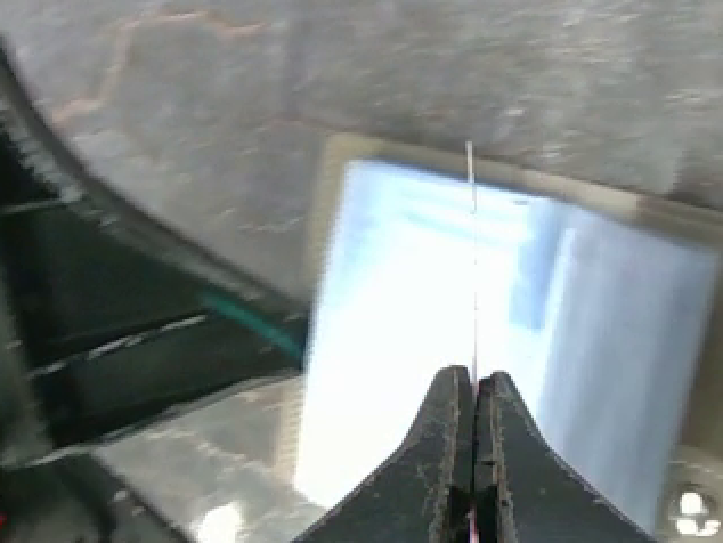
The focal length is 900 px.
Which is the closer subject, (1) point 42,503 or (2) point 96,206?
(2) point 96,206

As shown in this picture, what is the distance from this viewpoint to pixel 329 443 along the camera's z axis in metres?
0.254

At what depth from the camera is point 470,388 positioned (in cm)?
13.9

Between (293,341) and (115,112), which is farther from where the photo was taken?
(115,112)

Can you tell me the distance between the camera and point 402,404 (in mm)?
234

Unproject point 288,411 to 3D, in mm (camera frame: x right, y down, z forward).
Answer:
(-23, 46, 300)

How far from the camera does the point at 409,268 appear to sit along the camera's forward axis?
0.230 metres

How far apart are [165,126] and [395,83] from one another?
0.115 m

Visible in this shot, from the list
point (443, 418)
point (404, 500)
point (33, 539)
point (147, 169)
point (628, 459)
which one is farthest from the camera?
point (33, 539)

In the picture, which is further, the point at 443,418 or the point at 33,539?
the point at 33,539

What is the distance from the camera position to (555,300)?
0.211 meters

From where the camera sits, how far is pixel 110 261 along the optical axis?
232 millimetres

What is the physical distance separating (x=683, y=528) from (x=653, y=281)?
0.196ft

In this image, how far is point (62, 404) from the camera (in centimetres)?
23.4

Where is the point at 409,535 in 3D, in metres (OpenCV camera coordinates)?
(0.005, 0.024, 0.082)

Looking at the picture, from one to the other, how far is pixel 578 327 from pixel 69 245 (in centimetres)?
12.4

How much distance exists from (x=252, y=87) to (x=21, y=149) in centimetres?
11.3

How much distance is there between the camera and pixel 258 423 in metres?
0.312

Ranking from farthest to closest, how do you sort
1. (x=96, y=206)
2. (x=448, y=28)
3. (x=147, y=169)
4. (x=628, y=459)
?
(x=147, y=169) → (x=448, y=28) → (x=96, y=206) → (x=628, y=459)

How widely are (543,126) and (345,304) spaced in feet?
0.232

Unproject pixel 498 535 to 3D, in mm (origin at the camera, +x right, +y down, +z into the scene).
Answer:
(13, 25, 82)

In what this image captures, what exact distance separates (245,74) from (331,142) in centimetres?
5.0

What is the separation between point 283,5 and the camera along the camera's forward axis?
0.301 meters
